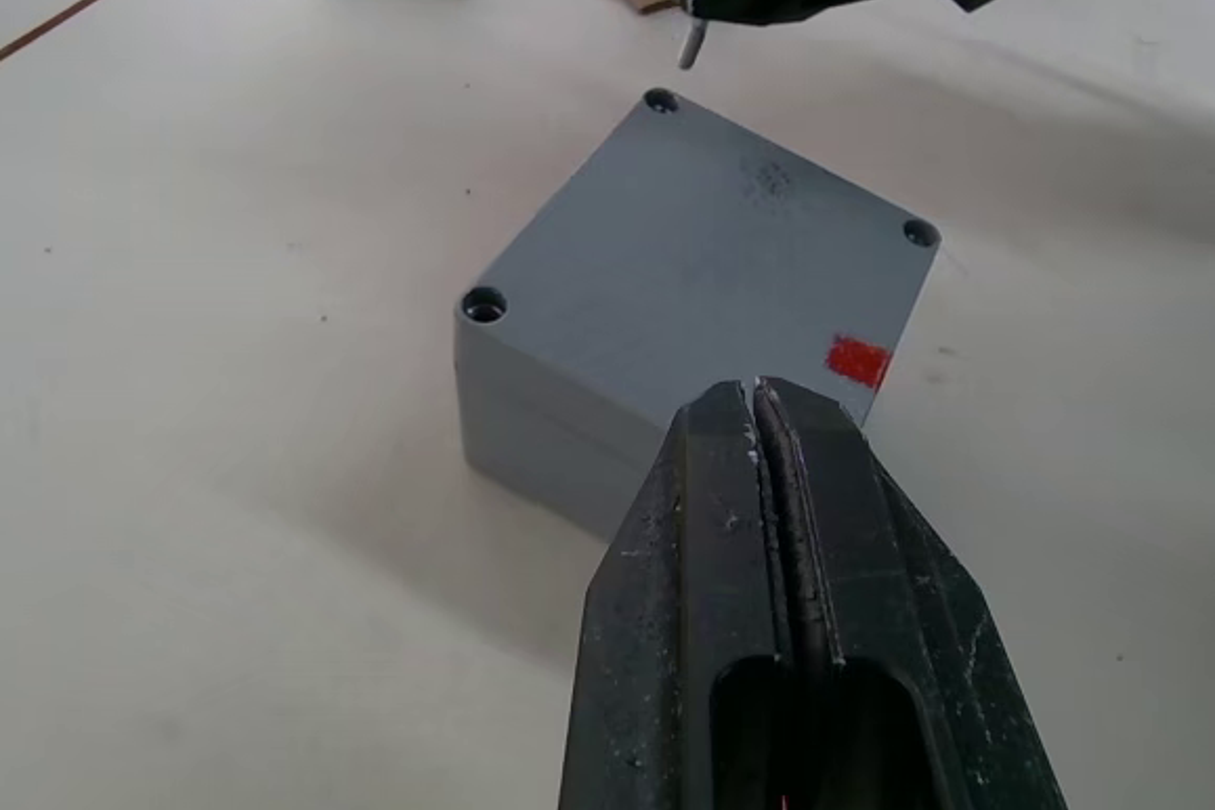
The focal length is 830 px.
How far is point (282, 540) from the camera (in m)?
0.171
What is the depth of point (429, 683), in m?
0.162
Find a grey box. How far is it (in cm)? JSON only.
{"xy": [701, 257], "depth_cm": 16.0}
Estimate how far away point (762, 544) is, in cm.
6.5
